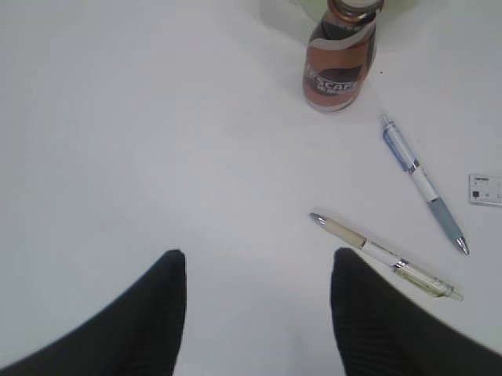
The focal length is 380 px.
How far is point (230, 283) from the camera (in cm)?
35.7
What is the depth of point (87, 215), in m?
0.380
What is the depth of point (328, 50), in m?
0.293
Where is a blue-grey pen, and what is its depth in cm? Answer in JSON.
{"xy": [393, 137], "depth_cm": 36.9}
